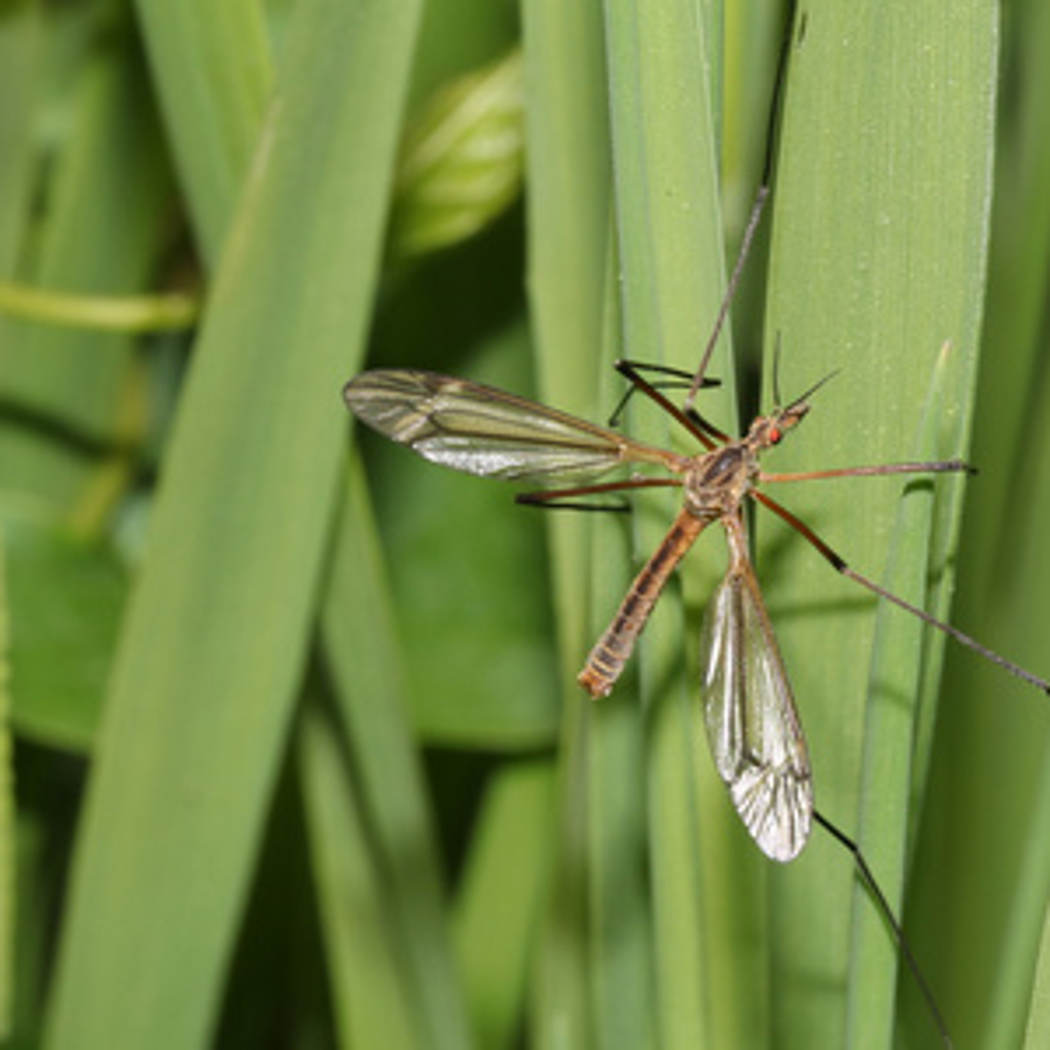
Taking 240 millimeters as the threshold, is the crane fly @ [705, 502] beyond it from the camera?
No.
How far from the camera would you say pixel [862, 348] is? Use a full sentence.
Pixel [862, 348] appears at a camera distance of 126 millimeters.
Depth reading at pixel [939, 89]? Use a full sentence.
Measured from the camera, pixel [939, 89] is 123 millimeters away.
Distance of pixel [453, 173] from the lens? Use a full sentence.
Along the camera's viewing axis, pixel [453, 173] is 162 millimeters out.
